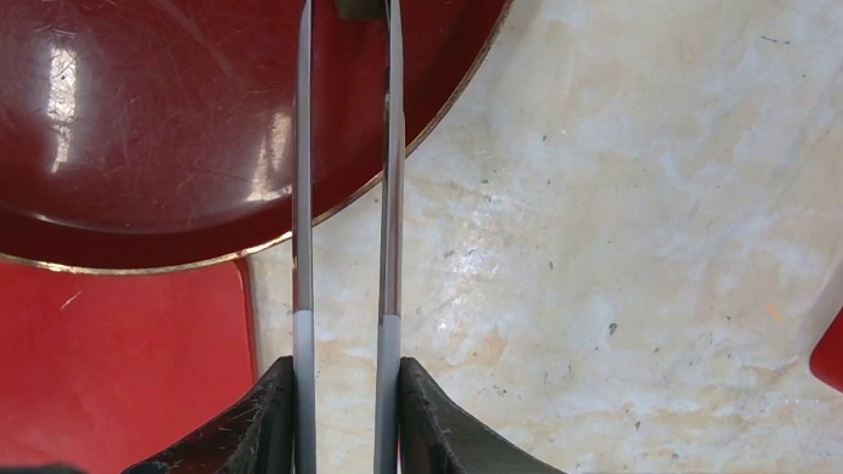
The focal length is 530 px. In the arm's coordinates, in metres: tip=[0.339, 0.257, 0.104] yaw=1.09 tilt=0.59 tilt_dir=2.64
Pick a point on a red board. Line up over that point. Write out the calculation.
Red board: pixel (24, 365)
Where the gripper would land: (350, 288)
Gap right in the image ~ -0.144 m
Gap up in the image ~ -0.033 m
Image right, in the arm's axes = (cos(yaw), sin(yaw)) = (cos(1.09), sin(1.09)) = (0.462, 0.887)
Image up, in the arm's axes = (-sin(yaw), cos(yaw)) = (-0.887, 0.462)
Move = gap right * image right + gap up * image up = -0.144 * (0.462, 0.887) + (-0.033) * (-0.887, 0.462) = (-0.037, -0.143) m
New position = tip + move = (0.339, 0.257) + (-0.037, -0.143) = (0.302, 0.114) m
Distance to move = sqrt((-0.037)**2 + (-0.143)**2) = 0.148 m
Lined up to begin with (within 0.02 m)? 0.148 >= 0.02, so no
